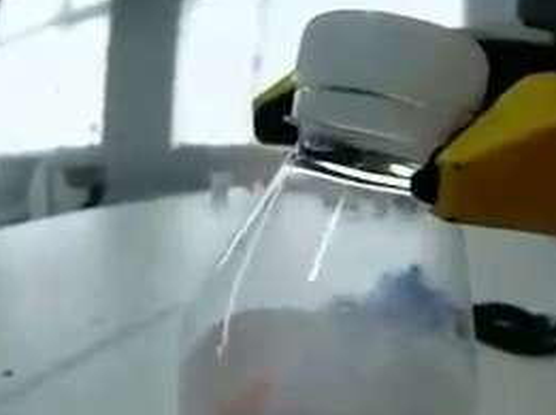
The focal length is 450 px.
- From the camera, how far is the white screw cap at x=388, y=75 (meters)? Digits only.
= 0.072
- Please report the distance between the lens and the white strip at x=50, y=367. Use meters. Digits only.
= 0.288
- 0.033 metres — is the spot at pixel x=284, y=281 closer than that to the camera?
= nope
- Estimate the true distance between the white strip at x=50, y=367 and the white screw cap at x=388, y=75. Use meters. Digits only.
= 0.315
- What is the distance between the camera and the spot at pixel x=346, y=252 (meters)? Digits only.
= 0.073
